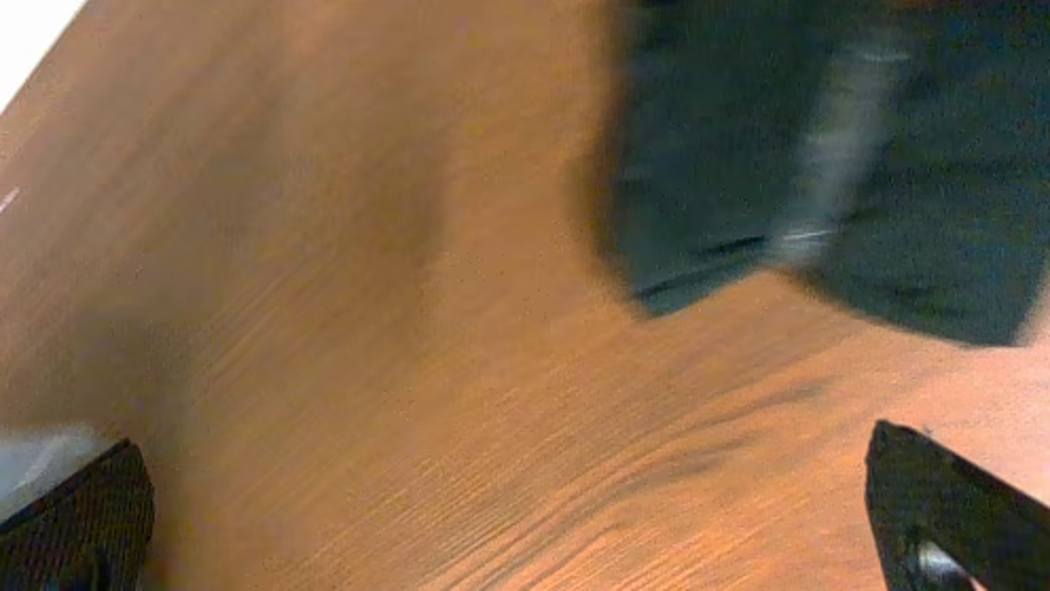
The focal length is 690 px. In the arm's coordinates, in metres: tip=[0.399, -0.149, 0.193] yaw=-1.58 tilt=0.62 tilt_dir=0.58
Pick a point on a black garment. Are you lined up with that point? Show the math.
Black garment: at (932, 259)
Where the gripper would land if it went straight down: (661, 343)
Offset right in the image ≈ 0.095 m
Offset up in the image ≈ 0.034 m
Image right, in the arm's axes = (cos(yaw), sin(yaw)) = (cos(-1.58), sin(-1.58)) = (-0.009, -1.000)
Image up, in the arm's axes = (-sin(yaw), cos(yaw)) = (1.000, -0.009)
Move = offset right × image right + offset up × image up = 0.095 × (-0.009, -1.000) + 0.034 × (1.000, -0.009) = (0.033, -0.095) m
Target = tip + move = (0.399, -0.149) + (0.033, -0.095) = (0.432, -0.244) m
Distance to move = √(0.033² + (-0.095)²) = 0.101 m
Lined up (within 0.02 m)? 0.101 ≥ 0.02, so no
